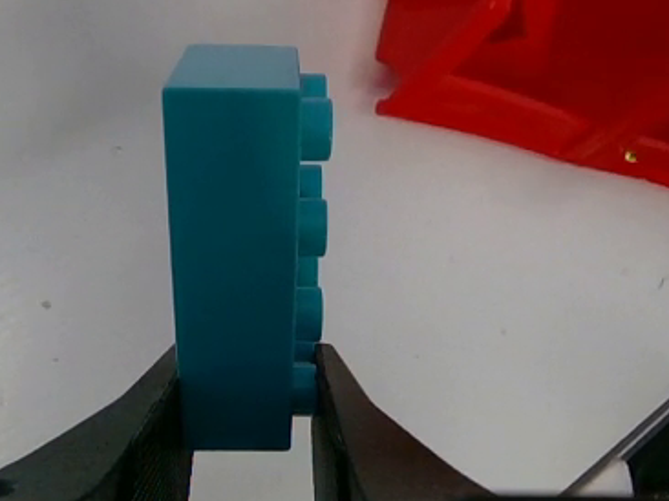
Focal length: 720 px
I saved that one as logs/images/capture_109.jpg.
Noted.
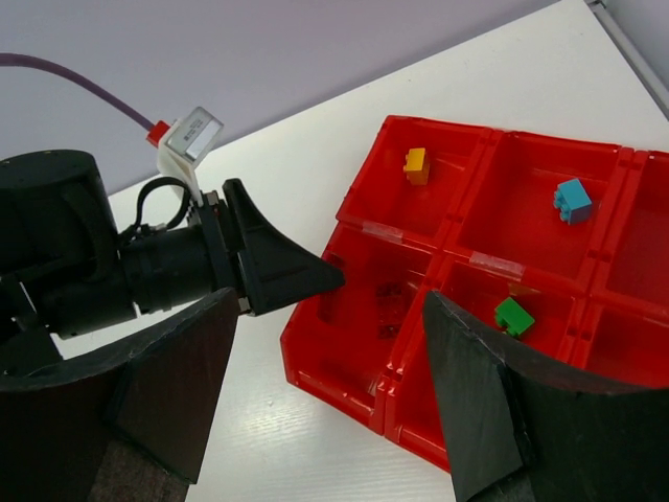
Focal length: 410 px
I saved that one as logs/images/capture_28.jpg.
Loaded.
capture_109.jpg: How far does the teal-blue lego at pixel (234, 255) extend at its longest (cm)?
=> Based on the photo, the length of the teal-blue lego at pixel (234, 255) is estimated at 7.1 cm.
